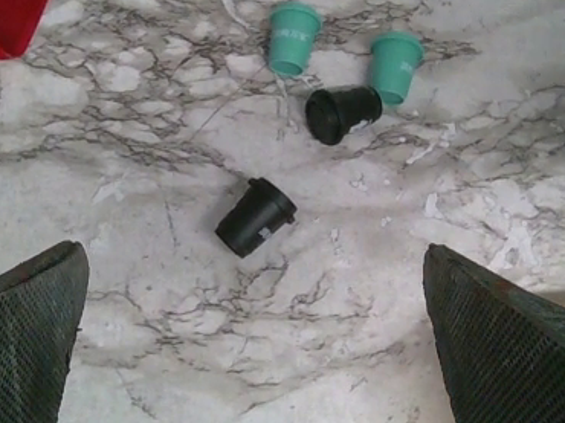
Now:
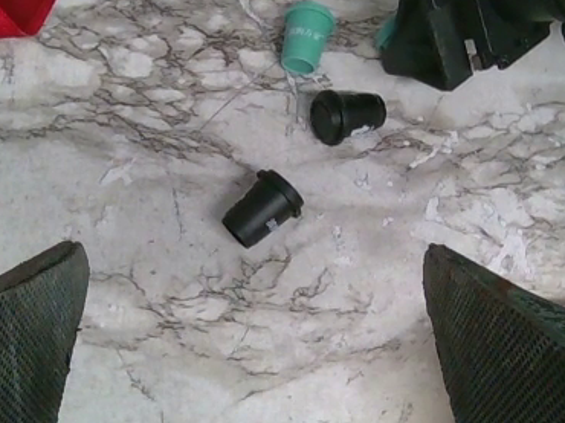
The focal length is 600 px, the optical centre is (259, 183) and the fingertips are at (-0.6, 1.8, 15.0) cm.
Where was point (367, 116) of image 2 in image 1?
[364, 112]
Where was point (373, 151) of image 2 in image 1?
[368, 150]
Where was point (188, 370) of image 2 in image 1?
[188, 385]
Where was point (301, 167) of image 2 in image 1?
[295, 171]
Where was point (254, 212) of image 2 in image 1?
[246, 221]
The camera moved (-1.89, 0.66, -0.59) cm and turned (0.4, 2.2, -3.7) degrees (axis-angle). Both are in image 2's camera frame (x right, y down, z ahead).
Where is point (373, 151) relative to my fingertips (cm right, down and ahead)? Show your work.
Same point in image 1: (368, 150)
Lens distortion: small
With the camera's turn undone = (368, 150) rotated by (-0.4, -2.2, 3.7) degrees = (346, 161)
Parallax in x = 346 − 373 = -27 px
Pixels from centre = 346 − 259 = 87 px
Depth = (focal length × move right − pixels from centre × move ahead) / parallax = (600 × (-1.89) − 87 × (-0.59)) / (-27) = (-1134 − (-51.33)) / (-27) = -1082.67 / (-27) = 40.1 cm
Right of the camera = (x − centre x) × depth / focal length = (373 − 259) × 40.1 / 600 = 7.6 cm
Down from the camera = (y − centre y) × depth / focal length = (151 − 183) × 40.1 / 600 = -2.1 cm
From the fingertips = (right, down, depth) − fingertips = (7.6, -2.1, 40.1) − (-0.6, 1.8, 15.0) = (8.2, -3.9, 25.1) cm
Between the fingers? no
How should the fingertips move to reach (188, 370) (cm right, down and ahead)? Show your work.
Same point in image 1: (188, 385)
Lens distortion: small
With the camera's turn undone = (188, 385) rotated by (-0.4, -2.2, 3.7) degrees = (151, 385)
Parallax in x = 151 − 188 = -37 px
Pixels from centre = 151 − 259 = -108 px
Depth = (focal length × move right − pixels from centre × move ahead) / parallax = (600 × (-1.89) − (-108) × (-0.59)) / (-37) = (-1134 − 63.72) / (-37) = -1197.72 / (-37) = 32.4 cm
Right of the camera = (x − centre x) × depth / focal length = (188 − 259) × 32.4 / 600 = -3.8 cm
Down from the camera = (y − centre y) × depth / focal length = (370 − 183) × 32.4 / 600 = 10.1 cm
From the fingertips = (right, down, depth) − fingertips = (-3.8, 10.1, 32.4) − (-0.6, 1.8, 15.0) = (-3.2, 8.3, 17.4) cm
Between the fingers? no
